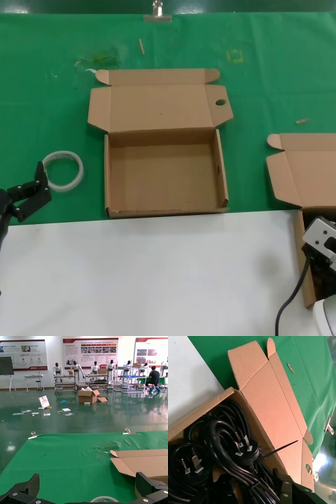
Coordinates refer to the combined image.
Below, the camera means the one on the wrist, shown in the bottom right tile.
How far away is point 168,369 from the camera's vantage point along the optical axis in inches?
6.50

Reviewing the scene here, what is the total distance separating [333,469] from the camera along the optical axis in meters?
2.935

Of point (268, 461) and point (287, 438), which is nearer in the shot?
point (268, 461)

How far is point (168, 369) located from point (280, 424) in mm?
210

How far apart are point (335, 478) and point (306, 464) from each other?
3347 mm

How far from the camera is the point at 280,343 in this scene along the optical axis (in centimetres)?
34.8

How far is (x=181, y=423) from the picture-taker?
12.6cm

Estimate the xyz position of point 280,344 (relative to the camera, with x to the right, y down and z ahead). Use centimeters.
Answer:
(7.3, -19.0, 34.8)

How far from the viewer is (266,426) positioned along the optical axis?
21.3 cm

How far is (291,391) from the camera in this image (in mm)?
367

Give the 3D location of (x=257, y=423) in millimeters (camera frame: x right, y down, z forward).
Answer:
(8, 5, 195)

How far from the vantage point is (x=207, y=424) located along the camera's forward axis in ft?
0.549

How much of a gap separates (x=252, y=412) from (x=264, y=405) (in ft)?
0.171

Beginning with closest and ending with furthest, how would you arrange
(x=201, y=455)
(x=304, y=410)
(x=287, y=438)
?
1. (x=201, y=455)
2. (x=287, y=438)
3. (x=304, y=410)

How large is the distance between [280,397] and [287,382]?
5.9 cm

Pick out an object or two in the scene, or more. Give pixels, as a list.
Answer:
- thin black cable tie (278,449)

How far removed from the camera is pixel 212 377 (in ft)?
0.680

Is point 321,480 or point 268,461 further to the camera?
point 321,480
